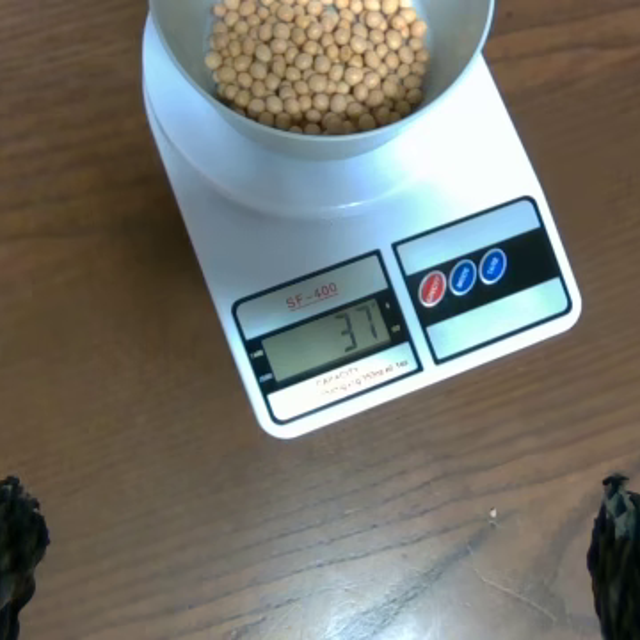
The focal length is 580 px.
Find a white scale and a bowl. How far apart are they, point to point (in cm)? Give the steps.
White scale: at (384, 265), depth ~ 25.2 cm
Bowl: at (184, 25), depth ~ 21.3 cm
Gap in the image plane ~ 11.6 cm
Depth gap = 25.2 - 21.3 = 3.9 cm
Distance = sqrt(gap in the image plane**2 + depth gap**2) = sqrt(11.6**2 + 3.9**2) = 12.2 cm
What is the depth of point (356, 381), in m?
0.248
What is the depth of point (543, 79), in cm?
29.3
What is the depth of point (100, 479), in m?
0.249
